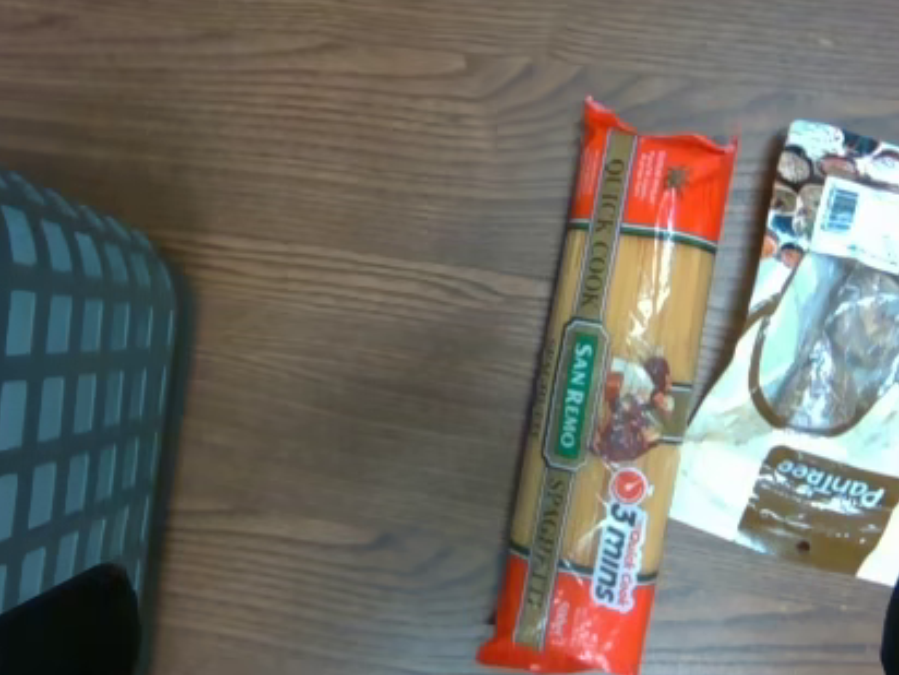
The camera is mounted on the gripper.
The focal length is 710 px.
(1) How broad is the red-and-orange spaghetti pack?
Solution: 8.1 cm
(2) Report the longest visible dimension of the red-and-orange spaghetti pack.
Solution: 28.7 cm
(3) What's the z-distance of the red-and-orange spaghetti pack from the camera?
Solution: 36.9 cm
